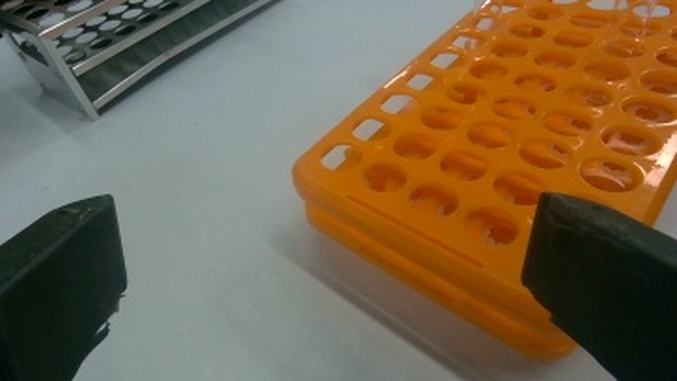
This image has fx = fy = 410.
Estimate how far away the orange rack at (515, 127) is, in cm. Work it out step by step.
Physical size ≈ 13.0 cm
Opposite edges: (420, 54), (660, 210)
Size in pixels = √((660 - 420)² + (210 - 54)²) = 286 px
Distance from the camera = focal length × physical size / size in pixels = 410 × 13.0 / 286 = 18.6 cm
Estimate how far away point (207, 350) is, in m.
0.18
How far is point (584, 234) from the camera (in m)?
0.07
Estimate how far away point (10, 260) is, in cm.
6.2
